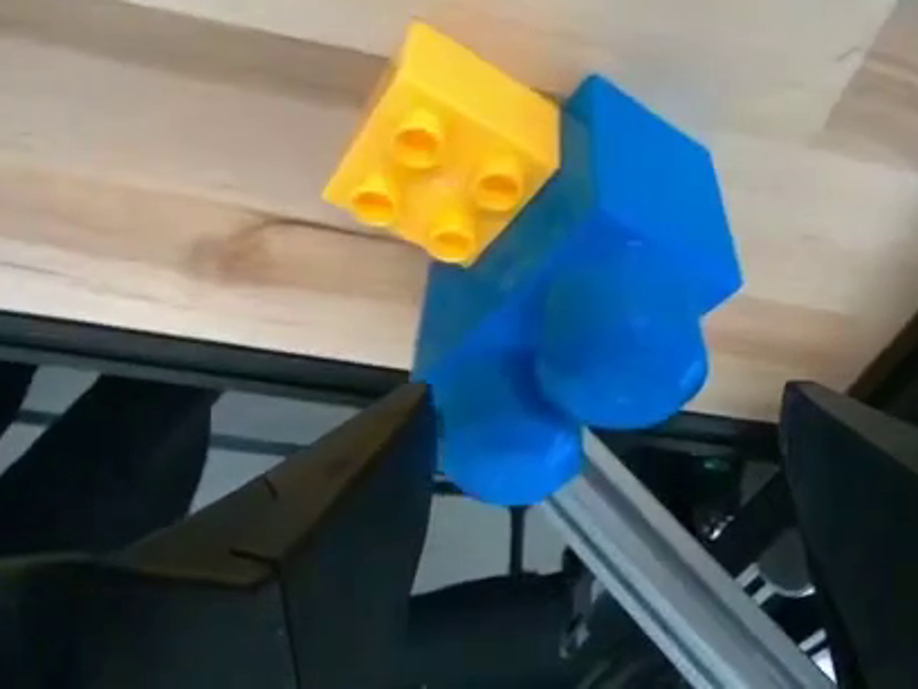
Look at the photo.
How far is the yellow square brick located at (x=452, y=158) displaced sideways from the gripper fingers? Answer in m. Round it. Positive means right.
-0.03
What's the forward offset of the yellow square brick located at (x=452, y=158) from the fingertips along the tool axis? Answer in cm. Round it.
3
